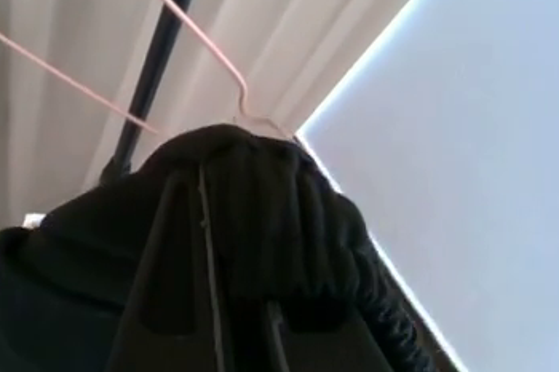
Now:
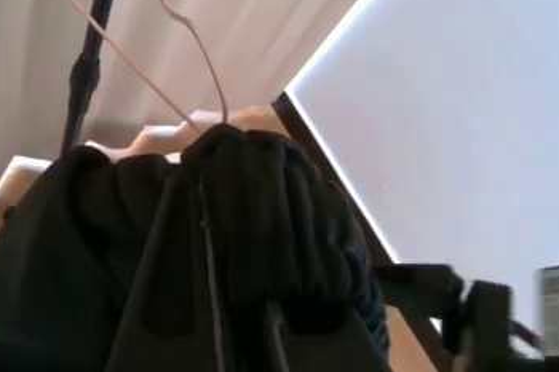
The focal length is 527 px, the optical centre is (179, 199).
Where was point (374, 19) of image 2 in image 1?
[383, 68]
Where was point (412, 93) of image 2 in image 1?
[425, 140]
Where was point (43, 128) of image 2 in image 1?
[57, 186]
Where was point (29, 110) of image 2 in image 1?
[43, 175]
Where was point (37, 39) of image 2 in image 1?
[53, 111]
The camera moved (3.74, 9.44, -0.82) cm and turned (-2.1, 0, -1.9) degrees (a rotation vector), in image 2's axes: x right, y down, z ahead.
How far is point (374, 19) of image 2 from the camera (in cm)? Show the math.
Match in image 1: (383, 68)
Lens distortion: small
With the camera's turn undone = (383, 68) rotated by (2.1, 0, 1.9) degrees = (390, 54)
Shift in y = 54 - 19 = 35 px
Pixels from centre = 54 - 199 = -145 px
Depth = (focal length * move down - pixels from centre * move ahead) / shift = (527 * 9.44 - (-145) * (-0.82)) / 35 = (4974.88 - 118.9) / 35 = 4855.98 / 35 = 138.7 cm
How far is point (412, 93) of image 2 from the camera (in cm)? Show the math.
Match in image 1: (425, 140)
Lens distortion: small
With the camera's turn undone = (425, 140) rotated by (2.1, 0, 1.9) degrees = (428, 129)
Shift in y = 129 - 93 = 36 px
Pixels from centre = 129 - 199 = -70 px
Depth = (focal length * move down - pixels from centre * move ahead) / shift = (527 * 9.44 - (-70) * (-0.82)) / 36 = (4974.88 - 57.4) / 36 = 4917.48 / 36 = 136.6 cm
